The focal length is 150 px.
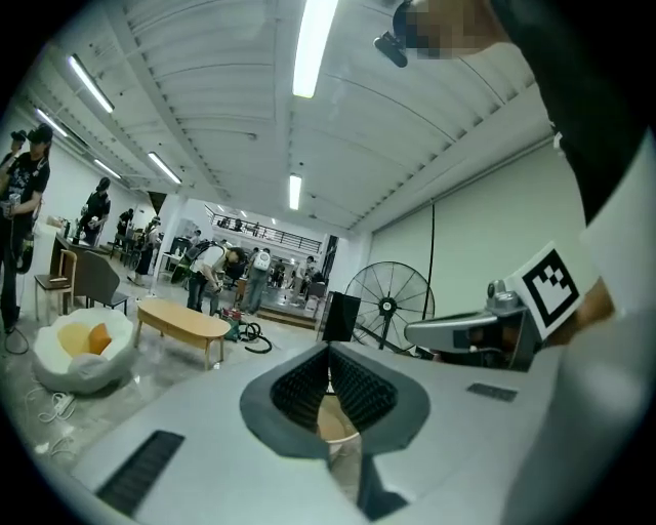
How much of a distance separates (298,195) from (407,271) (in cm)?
244.6

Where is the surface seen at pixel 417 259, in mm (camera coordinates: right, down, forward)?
(1353, -61, 2167)

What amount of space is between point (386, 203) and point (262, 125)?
254.2 centimetres

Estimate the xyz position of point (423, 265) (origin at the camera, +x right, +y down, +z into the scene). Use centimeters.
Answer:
(136.8, 1.6, 202.5)

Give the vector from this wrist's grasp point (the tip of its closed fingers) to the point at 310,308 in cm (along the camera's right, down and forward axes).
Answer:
(-56.5, 126.2, 435.9)

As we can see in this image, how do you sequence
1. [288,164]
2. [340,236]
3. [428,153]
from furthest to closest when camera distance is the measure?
[340,236], [288,164], [428,153]

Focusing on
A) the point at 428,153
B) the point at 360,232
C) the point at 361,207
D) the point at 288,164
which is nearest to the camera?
the point at 428,153

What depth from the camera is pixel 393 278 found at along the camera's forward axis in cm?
140.0

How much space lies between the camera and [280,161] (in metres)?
2.272

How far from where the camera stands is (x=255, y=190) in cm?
365.1

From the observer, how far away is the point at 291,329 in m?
3.364

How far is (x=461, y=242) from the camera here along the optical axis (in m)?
1.467

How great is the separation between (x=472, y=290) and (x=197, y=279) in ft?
11.102

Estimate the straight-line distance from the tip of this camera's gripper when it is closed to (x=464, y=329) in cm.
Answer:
13.7

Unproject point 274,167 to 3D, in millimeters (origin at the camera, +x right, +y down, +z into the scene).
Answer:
(-1078, -1906, 2673)

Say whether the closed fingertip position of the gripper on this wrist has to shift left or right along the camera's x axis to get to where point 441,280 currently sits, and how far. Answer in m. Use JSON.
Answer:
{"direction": "right", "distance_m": 1.389}

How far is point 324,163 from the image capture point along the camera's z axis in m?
2.361

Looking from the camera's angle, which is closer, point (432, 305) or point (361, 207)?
point (432, 305)

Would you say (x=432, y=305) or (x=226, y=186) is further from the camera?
(x=226, y=186)

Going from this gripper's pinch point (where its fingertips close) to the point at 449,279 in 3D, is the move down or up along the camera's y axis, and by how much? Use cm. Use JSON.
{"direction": "down", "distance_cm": 13.0}

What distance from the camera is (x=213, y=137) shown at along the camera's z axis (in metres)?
1.904

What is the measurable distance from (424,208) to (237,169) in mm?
3856

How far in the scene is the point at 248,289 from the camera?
11.436ft

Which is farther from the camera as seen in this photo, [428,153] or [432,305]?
[428,153]

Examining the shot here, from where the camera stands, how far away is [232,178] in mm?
3248

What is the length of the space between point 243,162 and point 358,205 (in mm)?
2673

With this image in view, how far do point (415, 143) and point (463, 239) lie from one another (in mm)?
1355
